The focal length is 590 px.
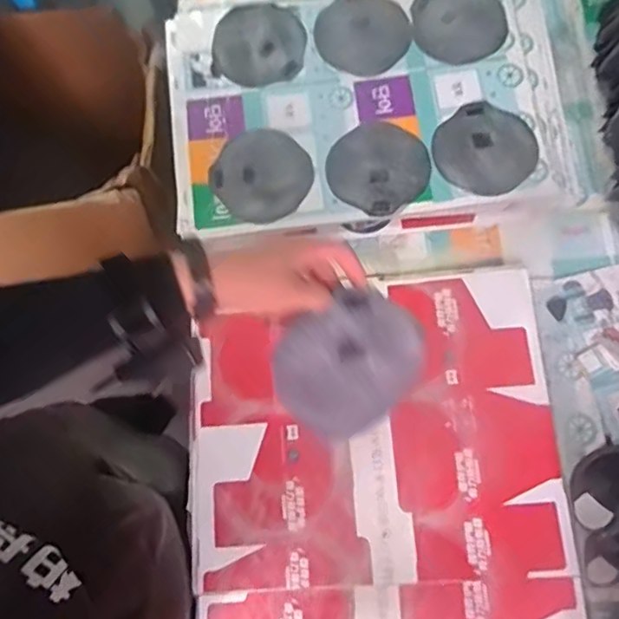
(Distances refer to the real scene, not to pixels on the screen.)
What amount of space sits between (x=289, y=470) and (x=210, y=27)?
0.705m

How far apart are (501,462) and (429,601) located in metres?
0.194

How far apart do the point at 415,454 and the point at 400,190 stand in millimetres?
378

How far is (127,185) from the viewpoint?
3.591ft

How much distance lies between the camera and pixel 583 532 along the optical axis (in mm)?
725

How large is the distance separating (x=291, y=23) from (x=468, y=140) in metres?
0.349

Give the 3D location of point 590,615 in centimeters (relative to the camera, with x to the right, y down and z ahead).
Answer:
(34.8, 37.9, 72.9)

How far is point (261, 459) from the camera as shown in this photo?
0.781m

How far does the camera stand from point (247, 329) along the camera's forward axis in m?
0.809

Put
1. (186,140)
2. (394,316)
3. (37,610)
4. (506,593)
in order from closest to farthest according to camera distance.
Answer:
1. (37,610)
2. (394,316)
3. (506,593)
4. (186,140)

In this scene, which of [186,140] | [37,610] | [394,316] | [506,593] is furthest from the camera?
[186,140]

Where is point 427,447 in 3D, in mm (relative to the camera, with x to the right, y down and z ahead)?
(158, 184, 786)

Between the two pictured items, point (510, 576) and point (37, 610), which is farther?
point (510, 576)

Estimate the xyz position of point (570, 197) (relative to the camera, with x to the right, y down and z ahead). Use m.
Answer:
(0.385, -0.166, 0.872)

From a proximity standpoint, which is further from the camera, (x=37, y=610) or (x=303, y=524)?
(x=303, y=524)

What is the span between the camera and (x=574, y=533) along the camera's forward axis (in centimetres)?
73.3

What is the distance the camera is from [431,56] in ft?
3.070

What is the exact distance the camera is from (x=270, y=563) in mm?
749

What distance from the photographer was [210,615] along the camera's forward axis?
73.3cm

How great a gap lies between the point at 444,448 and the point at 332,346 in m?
0.306

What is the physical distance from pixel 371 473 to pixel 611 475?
303 mm

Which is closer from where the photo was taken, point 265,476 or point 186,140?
point 265,476

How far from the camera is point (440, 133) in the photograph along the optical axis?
895 mm
